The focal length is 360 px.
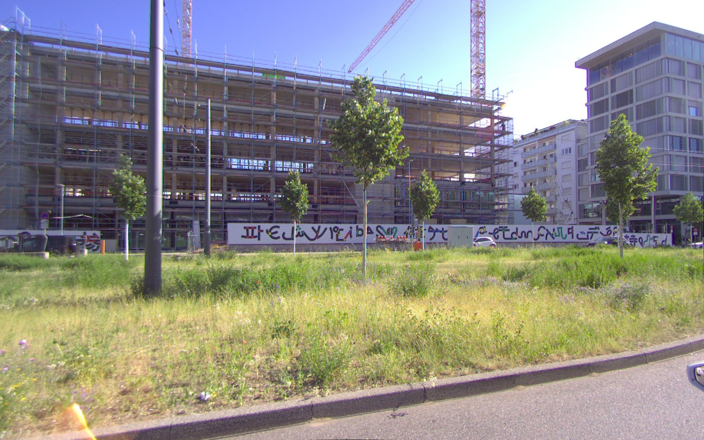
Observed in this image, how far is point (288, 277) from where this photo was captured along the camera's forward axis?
27.6ft

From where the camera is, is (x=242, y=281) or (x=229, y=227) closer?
(x=242, y=281)

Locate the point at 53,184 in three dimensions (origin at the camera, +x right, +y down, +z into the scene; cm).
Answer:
(-2966, -361, 3559)

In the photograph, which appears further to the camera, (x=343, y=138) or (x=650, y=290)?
(x=343, y=138)

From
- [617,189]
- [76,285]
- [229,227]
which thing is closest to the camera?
[76,285]

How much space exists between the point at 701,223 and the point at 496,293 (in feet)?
234

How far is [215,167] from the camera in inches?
1643

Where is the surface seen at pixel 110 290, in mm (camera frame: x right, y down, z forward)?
(-5748, 1540, 8501)

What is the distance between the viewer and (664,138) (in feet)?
195

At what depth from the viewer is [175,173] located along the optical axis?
41046 millimetres

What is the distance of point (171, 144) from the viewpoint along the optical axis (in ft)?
131

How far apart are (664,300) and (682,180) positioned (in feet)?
239

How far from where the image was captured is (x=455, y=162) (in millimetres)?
55344

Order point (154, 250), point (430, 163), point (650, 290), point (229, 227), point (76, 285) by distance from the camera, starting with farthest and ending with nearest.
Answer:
point (430, 163), point (229, 227), point (76, 285), point (154, 250), point (650, 290)

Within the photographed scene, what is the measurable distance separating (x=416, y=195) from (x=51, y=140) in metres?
42.5

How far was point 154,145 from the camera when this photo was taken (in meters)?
8.31

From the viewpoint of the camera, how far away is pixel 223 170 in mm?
40488

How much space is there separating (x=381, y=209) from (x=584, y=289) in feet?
135

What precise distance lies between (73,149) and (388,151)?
50.0 meters

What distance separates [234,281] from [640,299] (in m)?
7.76

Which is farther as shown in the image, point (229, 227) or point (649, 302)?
point (229, 227)

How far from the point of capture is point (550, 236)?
4500 cm

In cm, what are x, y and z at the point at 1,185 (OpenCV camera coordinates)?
(-3501, -351, 3575)
